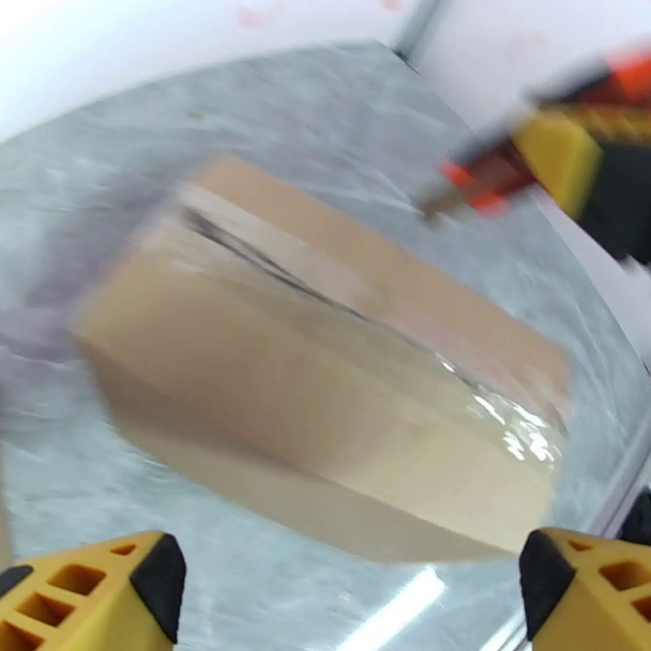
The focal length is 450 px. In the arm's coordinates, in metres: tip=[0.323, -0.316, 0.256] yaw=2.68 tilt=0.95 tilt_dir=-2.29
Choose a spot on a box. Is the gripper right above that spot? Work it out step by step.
Box: pixel (302, 367)
Where the gripper would land: (242, 531)
Offset right in the image ~ 0.002 m
Offset up in the image ~ 0.069 m
Image right, in the arm's axes = (cos(yaw), sin(yaw)) = (cos(2.68), sin(2.68)) = (-0.895, 0.445)
Image up, in the arm's axes = (-sin(yaw), cos(yaw)) = (-0.445, -0.895)
Move = offset right * image right + offset up * image up = 0.002 * (-0.895, 0.445) + 0.069 * (-0.445, -0.895) = (-0.032, -0.061) m
Goal = tip + move = (0.323, -0.316) + (-0.032, -0.061) = (0.291, -0.377) m
Length of the move = sqrt((-0.032)**2 + (-0.061)**2) = 0.069 m
Lined up (within 0.02 m)? 0.069 >= 0.02, so no
